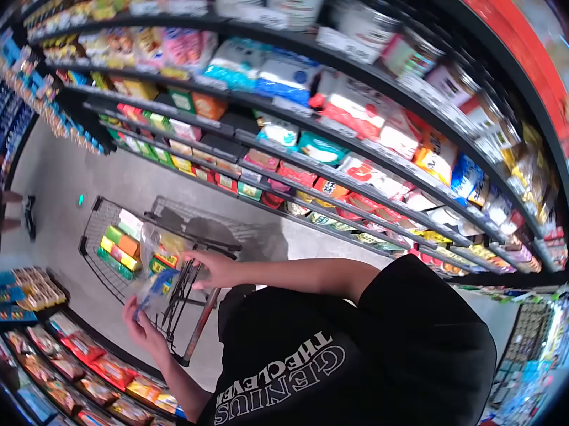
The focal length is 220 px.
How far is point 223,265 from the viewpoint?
470 millimetres

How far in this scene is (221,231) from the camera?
149.3cm

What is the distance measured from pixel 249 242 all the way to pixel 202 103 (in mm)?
1013

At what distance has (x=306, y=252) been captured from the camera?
60.33 inches

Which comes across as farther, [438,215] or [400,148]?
[438,215]

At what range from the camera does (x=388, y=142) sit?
0.483 metres

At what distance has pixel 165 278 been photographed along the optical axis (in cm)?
39.9

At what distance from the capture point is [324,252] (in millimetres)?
1542

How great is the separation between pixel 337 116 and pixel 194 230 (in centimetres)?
129.2

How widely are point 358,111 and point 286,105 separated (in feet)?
0.547

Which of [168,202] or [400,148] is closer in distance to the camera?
[400,148]

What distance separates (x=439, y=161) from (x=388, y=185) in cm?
24.8

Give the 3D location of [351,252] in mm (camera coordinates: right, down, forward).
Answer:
(516, 305, 1617)

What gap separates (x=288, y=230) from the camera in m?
1.564

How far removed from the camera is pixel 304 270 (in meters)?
0.443

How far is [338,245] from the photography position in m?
1.553

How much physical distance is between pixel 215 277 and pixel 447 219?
0.905 meters

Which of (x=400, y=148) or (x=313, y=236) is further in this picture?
(x=313, y=236)

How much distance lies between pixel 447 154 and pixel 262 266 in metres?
0.565

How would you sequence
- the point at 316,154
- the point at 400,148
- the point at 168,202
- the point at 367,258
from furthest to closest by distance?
the point at 367,258, the point at 168,202, the point at 316,154, the point at 400,148

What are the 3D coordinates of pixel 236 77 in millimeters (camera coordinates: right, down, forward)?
(-113, -320, 439)

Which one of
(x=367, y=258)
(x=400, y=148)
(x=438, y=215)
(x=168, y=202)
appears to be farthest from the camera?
(x=367, y=258)

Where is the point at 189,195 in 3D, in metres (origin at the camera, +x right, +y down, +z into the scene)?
(-0.669, -0.121, 1.428)
